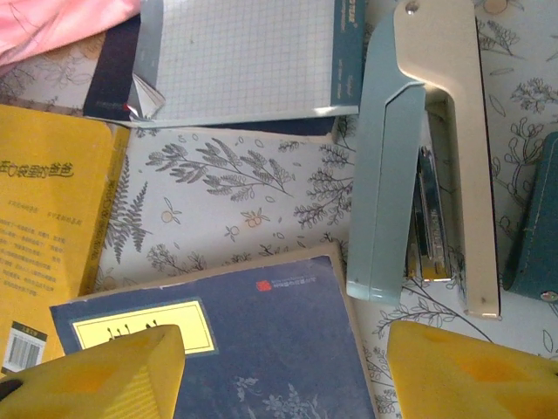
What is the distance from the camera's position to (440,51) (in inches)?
6.04

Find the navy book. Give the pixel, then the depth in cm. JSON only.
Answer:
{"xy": [253, 340], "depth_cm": 18.3}

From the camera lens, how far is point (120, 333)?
7.98 inches

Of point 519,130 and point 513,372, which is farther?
point 519,130

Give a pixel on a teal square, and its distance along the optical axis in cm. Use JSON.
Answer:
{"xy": [536, 223], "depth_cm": 15.6}

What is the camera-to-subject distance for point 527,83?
0.177 meters

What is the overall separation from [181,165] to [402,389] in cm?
19.4

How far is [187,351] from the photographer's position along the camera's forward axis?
193 mm

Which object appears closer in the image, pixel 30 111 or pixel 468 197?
pixel 468 197

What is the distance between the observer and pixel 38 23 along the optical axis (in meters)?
0.229

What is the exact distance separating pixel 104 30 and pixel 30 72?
0.269ft

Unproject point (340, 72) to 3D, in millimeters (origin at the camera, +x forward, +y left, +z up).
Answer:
(183, -32, 74)

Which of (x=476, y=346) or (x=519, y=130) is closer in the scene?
(x=476, y=346)

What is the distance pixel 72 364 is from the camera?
0.070 m

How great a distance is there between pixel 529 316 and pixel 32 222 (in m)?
0.322

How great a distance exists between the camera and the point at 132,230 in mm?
241

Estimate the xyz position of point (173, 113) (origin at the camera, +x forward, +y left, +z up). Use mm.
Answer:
(211, 67, 59)

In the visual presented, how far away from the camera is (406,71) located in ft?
0.519

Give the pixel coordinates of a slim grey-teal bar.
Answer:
(418, 157)

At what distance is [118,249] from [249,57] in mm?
160
